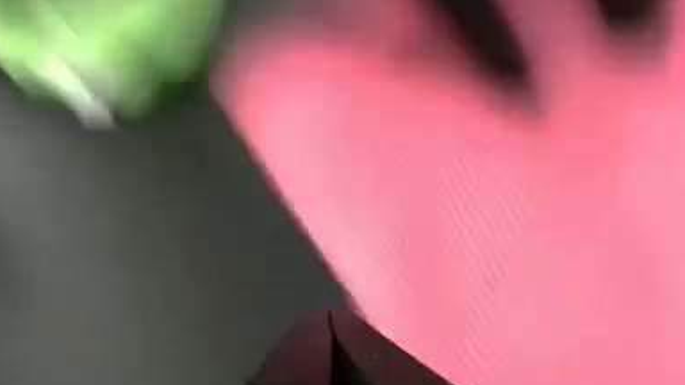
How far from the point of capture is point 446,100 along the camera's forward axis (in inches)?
6.23

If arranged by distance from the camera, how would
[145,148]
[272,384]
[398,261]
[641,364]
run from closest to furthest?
[272,384], [641,364], [398,261], [145,148]

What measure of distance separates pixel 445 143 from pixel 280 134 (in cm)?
4.8

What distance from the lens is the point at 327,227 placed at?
6.21 inches

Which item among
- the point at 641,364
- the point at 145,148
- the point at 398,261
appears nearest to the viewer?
the point at 641,364

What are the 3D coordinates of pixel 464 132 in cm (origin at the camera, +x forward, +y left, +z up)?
(15.4, -3.0, 1.5)

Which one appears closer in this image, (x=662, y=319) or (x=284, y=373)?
(x=284, y=373)

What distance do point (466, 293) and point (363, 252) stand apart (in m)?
0.03

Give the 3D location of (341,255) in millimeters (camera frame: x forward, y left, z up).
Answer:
(153, 1, -17)

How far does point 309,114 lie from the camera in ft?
0.56

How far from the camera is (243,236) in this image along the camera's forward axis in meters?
0.17

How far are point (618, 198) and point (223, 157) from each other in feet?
0.36

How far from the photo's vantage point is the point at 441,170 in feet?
0.50

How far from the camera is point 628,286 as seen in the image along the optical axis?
4.94 inches

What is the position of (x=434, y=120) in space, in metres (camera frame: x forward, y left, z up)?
(0.158, -0.023, 0.019)

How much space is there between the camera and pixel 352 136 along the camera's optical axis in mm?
165

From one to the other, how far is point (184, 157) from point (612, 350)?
0.13 m

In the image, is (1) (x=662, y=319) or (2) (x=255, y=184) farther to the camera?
(2) (x=255, y=184)

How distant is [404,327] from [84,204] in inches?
5.03

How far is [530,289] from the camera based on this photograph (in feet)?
0.43

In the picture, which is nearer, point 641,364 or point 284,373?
point 284,373

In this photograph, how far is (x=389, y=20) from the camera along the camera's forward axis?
0.17 metres

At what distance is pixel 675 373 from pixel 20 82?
249mm
